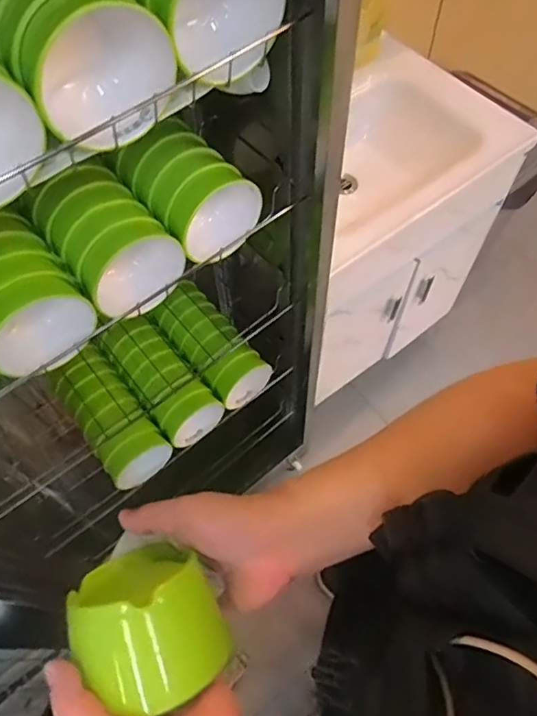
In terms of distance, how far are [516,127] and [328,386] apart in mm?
763

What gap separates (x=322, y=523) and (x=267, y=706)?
1.171 meters

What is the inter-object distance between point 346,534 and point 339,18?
40.9cm

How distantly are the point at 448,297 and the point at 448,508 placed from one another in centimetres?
133.5

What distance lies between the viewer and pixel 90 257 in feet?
1.851

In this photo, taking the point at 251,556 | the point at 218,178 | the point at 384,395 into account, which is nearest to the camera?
the point at 251,556

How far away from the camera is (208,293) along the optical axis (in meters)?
1.172

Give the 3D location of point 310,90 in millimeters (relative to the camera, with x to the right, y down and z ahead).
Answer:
(44, -276, 546)

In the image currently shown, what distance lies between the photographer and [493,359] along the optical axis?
1.677m

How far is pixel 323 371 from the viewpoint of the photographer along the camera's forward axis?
145.2 centimetres

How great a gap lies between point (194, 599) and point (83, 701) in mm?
89

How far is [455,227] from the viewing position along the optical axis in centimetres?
126.3

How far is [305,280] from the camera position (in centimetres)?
85.5

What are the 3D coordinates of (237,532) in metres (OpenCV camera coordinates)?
(-0.023, 0.129, 0.415)

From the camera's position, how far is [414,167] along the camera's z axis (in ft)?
4.195

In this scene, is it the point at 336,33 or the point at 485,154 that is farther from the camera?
the point at 485,154

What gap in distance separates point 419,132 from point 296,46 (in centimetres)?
78.5

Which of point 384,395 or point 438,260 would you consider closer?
point 438,260

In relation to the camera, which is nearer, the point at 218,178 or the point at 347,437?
the point at 218,178

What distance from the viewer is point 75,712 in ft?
1.136

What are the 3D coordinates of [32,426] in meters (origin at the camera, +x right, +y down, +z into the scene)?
(-0.548, 0.157, 1.288)

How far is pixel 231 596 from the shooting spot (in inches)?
17.14

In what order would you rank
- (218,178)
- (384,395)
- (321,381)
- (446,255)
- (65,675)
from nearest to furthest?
(65,675) < (218,178) < (446,255) < (321,381) < (384,395)
